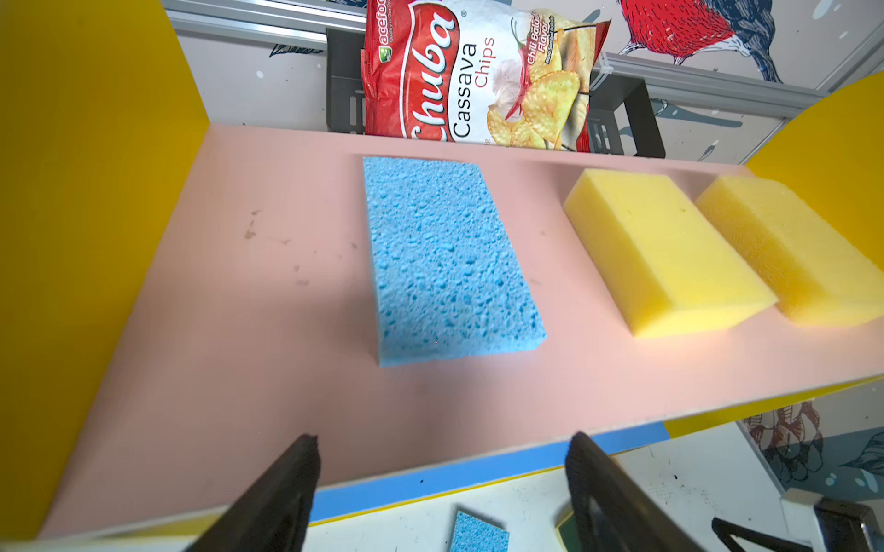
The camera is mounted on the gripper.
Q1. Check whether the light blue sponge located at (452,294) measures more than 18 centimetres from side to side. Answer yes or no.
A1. No

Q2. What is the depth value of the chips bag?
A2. 32.1 centimetres

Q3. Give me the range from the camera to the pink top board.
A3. 12.3 centimetres

